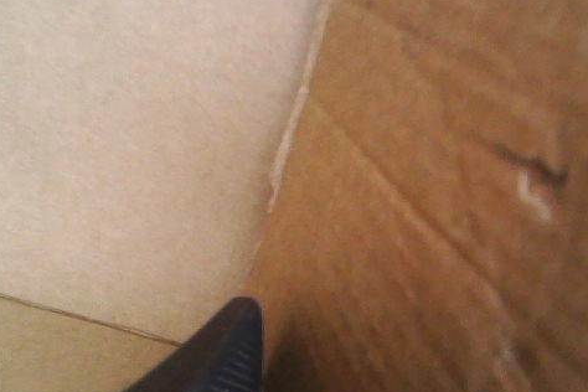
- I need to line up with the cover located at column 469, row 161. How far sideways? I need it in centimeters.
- Should be 1.2cm to the right.
